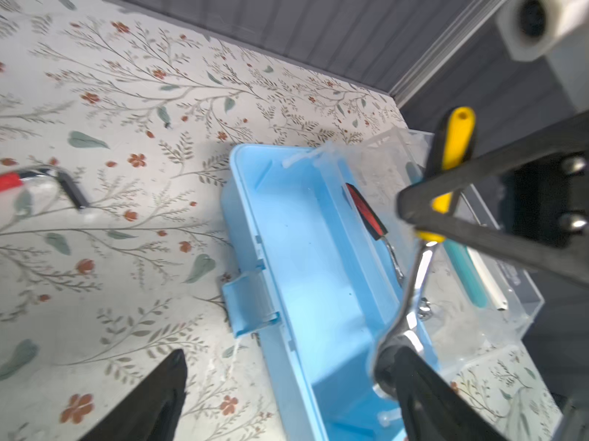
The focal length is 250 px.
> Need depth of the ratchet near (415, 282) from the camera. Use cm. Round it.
14 cm
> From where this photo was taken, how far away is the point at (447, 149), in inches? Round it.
5 in
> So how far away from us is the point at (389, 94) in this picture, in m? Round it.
0.72 m
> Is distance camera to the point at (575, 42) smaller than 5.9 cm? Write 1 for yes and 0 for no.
0
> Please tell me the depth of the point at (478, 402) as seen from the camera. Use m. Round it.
0.36 m
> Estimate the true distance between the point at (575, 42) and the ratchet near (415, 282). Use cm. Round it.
13 cm
